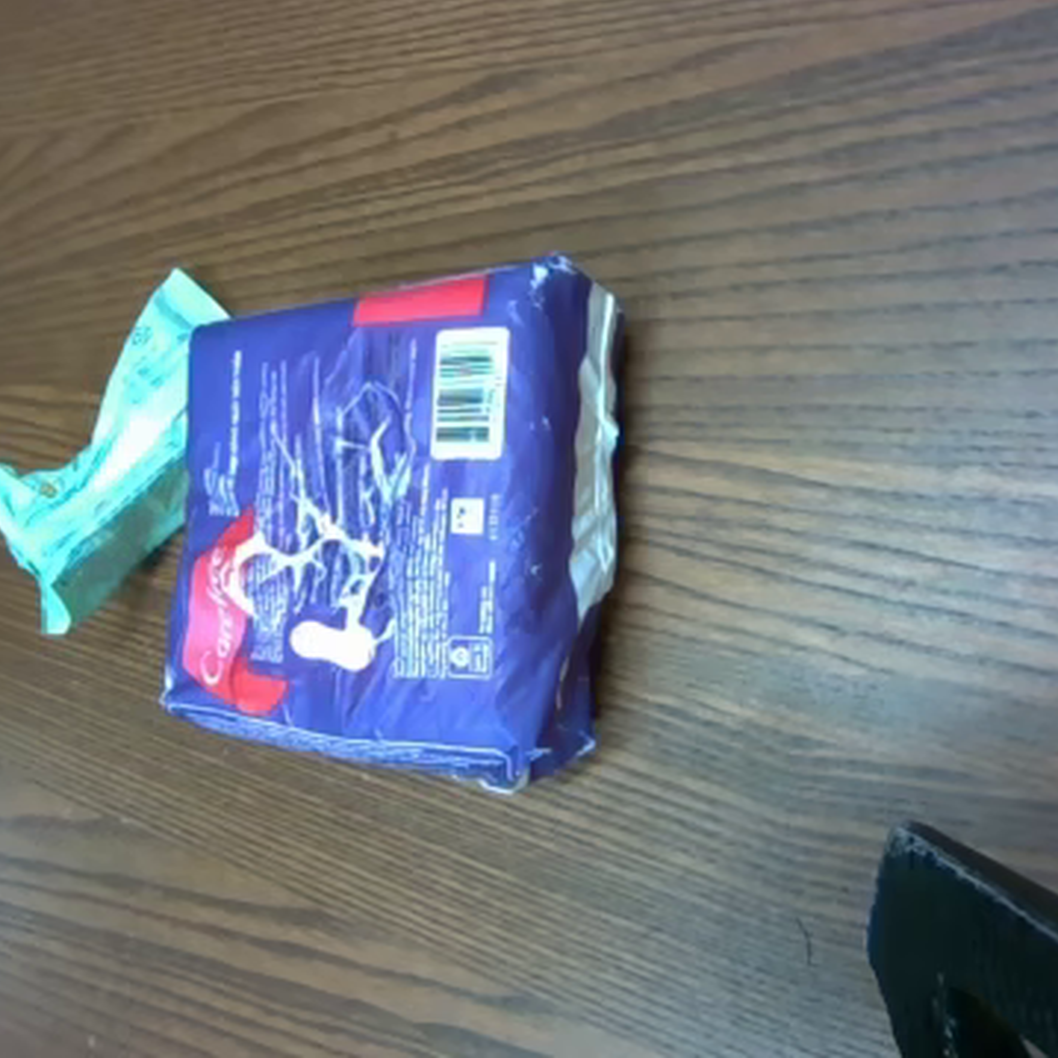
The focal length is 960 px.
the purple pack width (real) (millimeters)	122
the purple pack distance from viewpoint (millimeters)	243
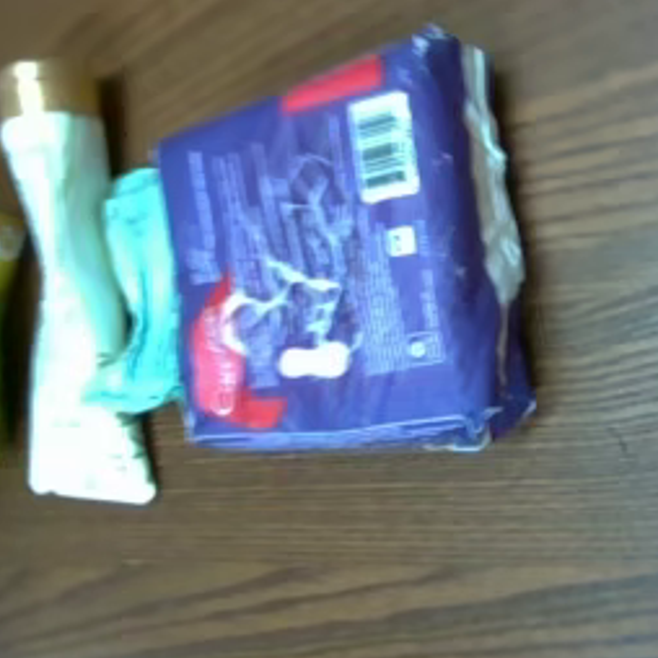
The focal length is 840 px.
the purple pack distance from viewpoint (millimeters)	275
